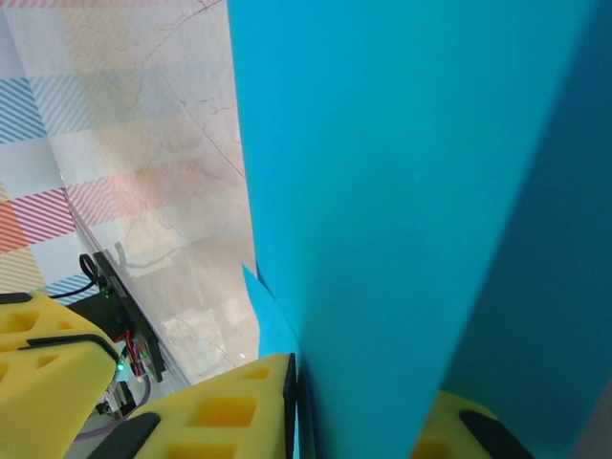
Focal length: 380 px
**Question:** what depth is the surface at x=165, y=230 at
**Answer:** 213 millimeters

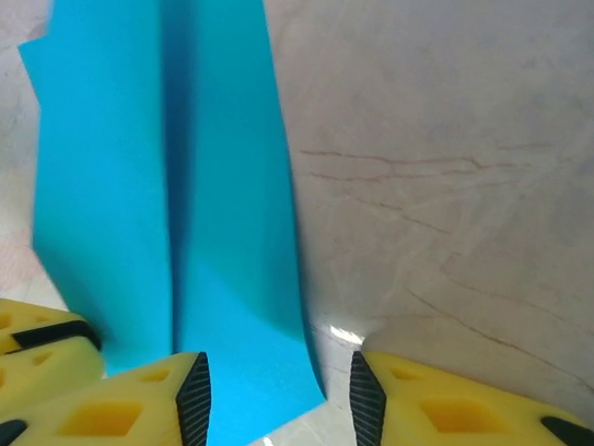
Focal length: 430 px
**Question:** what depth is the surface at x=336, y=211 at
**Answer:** 81 millimeters

